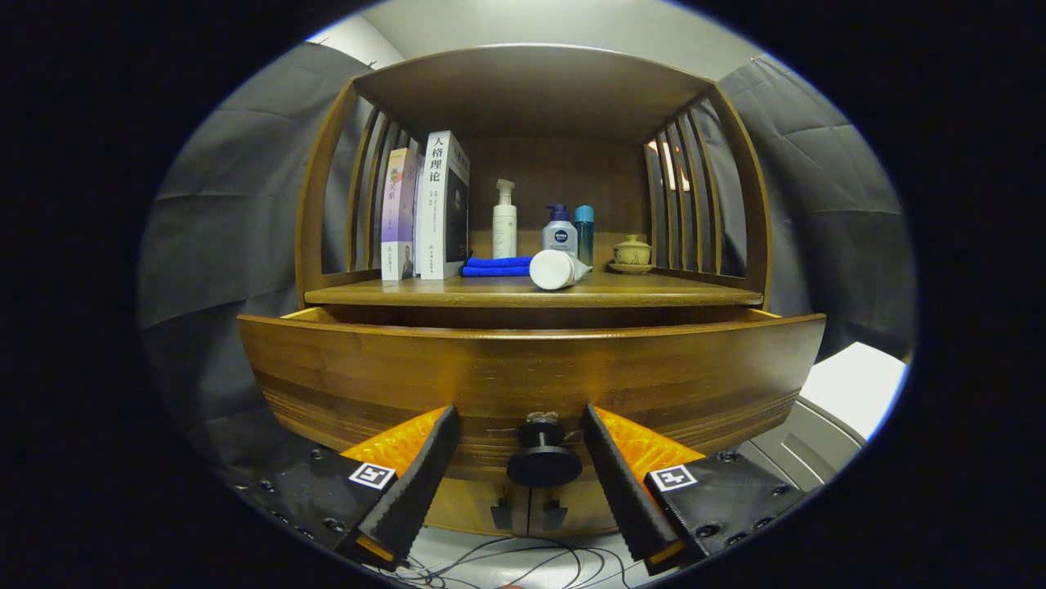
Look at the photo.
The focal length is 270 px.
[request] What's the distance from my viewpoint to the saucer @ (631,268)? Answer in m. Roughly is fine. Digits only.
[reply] 0.46
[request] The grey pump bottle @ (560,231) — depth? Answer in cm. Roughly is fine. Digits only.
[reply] 44
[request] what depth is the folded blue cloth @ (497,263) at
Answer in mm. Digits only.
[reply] 395
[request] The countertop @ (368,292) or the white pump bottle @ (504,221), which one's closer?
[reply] countertop
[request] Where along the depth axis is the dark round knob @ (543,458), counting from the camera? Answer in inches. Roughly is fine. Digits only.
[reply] 4
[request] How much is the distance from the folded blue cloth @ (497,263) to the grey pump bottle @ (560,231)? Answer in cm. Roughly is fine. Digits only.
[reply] 13
